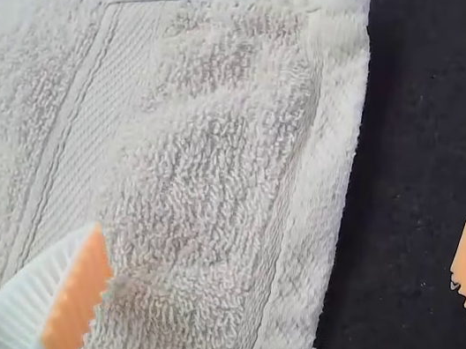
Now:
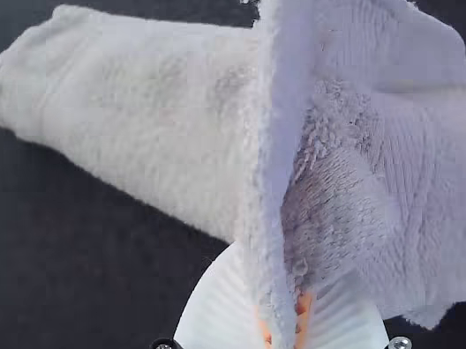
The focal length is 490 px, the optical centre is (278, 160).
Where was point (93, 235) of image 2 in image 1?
out of view
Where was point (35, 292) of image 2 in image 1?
out of view
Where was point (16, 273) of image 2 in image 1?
out of view
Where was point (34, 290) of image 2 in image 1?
out of view
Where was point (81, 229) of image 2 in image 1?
out of view
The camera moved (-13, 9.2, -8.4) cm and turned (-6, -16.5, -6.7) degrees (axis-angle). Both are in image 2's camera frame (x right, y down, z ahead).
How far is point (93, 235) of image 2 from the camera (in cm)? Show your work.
In image 1: out of view, so can't triangulate
Estimated depth ≈ 26.4 cm
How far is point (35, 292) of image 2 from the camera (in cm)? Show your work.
In image 1: out of view, so can't triangulate
Estimated depth ≈ 26.8 cm
